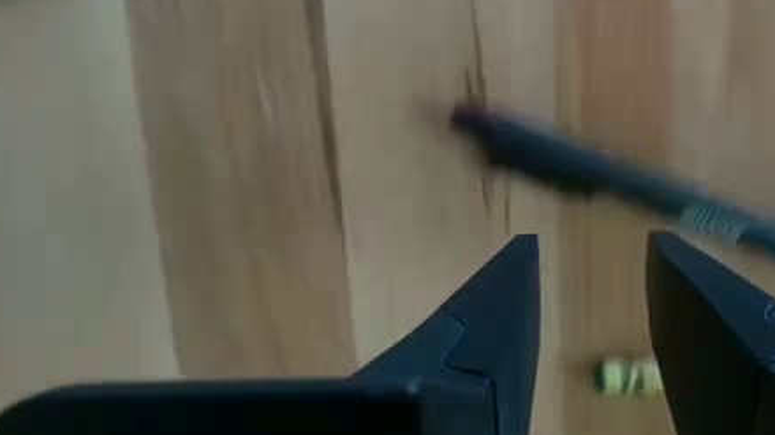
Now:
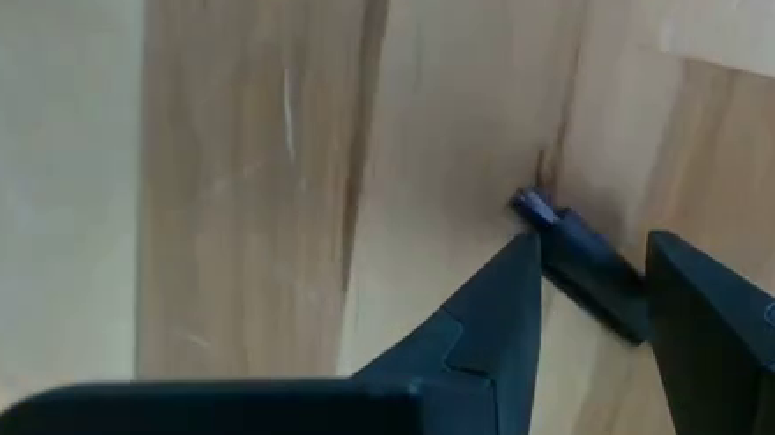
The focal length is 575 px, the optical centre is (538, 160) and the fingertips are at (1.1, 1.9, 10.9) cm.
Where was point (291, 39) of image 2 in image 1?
[255, 40]
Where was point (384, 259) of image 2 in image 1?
[368, 194]
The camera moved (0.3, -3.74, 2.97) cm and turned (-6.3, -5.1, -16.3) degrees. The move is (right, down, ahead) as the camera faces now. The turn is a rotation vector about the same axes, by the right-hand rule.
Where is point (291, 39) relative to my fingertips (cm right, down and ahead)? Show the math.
Same point in image 1: (255, 40)
Lens distortion: small
Corrected for the turn = (255, 40) rotated by (6.3, 5.1, 16.3) degrees = (360, -90)
Shift in y = -90 - 39 = -129 px
Pixels from centre = -90 - 160 = -250 px
Depth = (focal length * move down - pixels from centre * move ahead) / shift = (575 * (-3.74) - (-250) * 2.97) / (-129) = (-2150.5 - (-742.5)) / (-129) = -1408 / (-129) = 10.9 cm
Right of the camera = (x - centre x) * depth / focal length = (291 - 538) * 10.9 / 575 = -4.7 cm
Down from the camera = (y - centre y) * depth / focal length = (39 - 160) * 10.9 / 575 = -2.3 cm
From the fingertips = (right, down, depth) - fingertips = (-4.7, -2.3, 10.9) - (1.1, 1.9, 10.9) = (-5.8, -4.2, 0.0) cm
Between the fingers? no
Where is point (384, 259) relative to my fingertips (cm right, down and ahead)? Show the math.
Same point in image 1: (368, 194)
Lens distortion: small
Corrected for the turn = (368, 194) rotated by (6.3, 5.1, 16.3) degrees = (427, 90)
Shift in y = 90 - 259 = -169 px
Pixels from centre = 90 - 160 = -70 px
Depth = (focal length * move down - pixels from centre * move ahead) / shift = (575 * (-3.74) - (-70) * 2.97) / (-169) = (-2150.5 - (-207.9)) / (-169) = -1942.6 / (-169) = 11.5 cm
Right of the camera = (x - centre x) * depth / focal length = (384 - 538) * 11.5 / 575 = -3.1 cm
Down from the camera = (y - centre y) * depth / focal length = (259 - 160) * 11.5 / 575 = 2.0 cm
From the fingertips = (right, down, depth) - fingertips = (-3.1, 2.0, 11.5) - (1.1, 1.9, 10.9) = (-4.2, 0.1, 0.6) cm
Between the fingers? maybe
